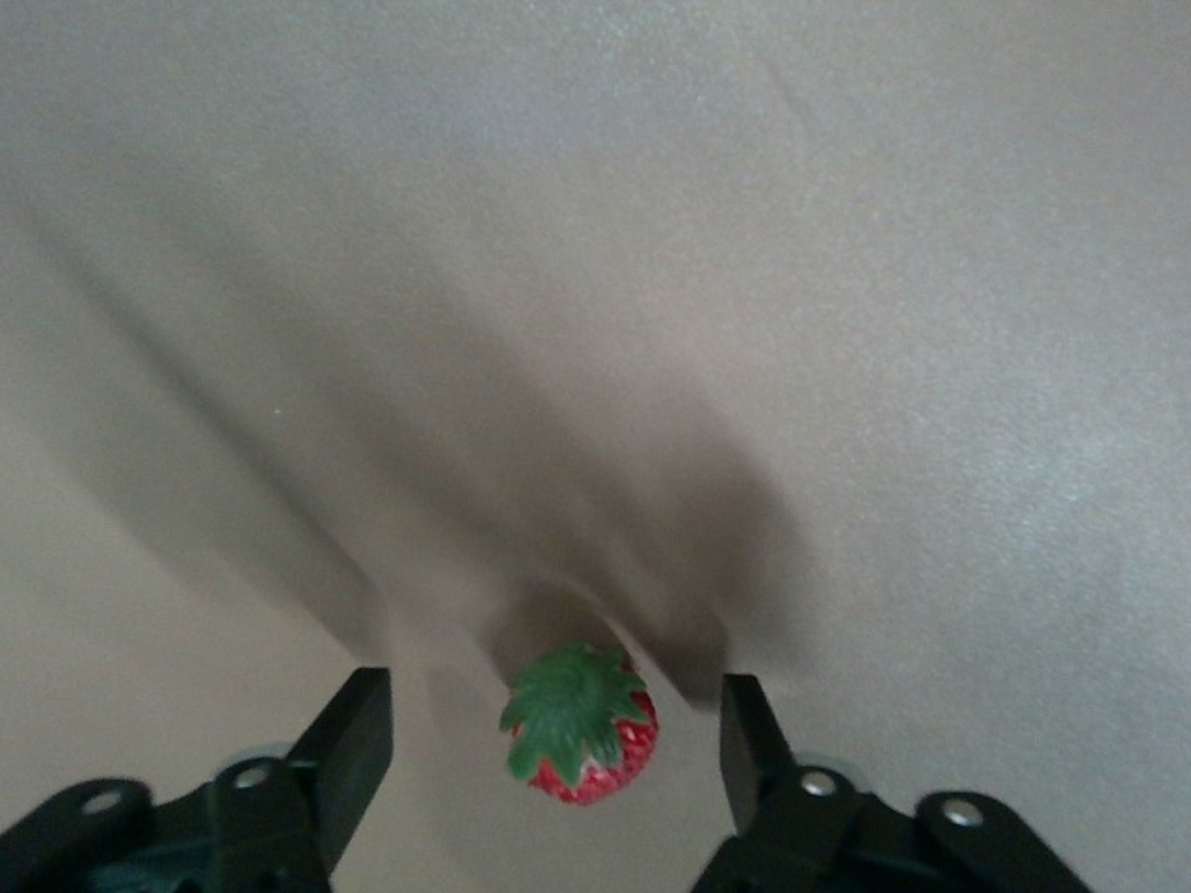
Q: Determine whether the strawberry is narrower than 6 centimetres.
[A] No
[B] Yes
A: B
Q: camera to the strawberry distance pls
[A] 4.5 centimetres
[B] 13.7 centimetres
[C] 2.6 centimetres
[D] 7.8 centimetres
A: B
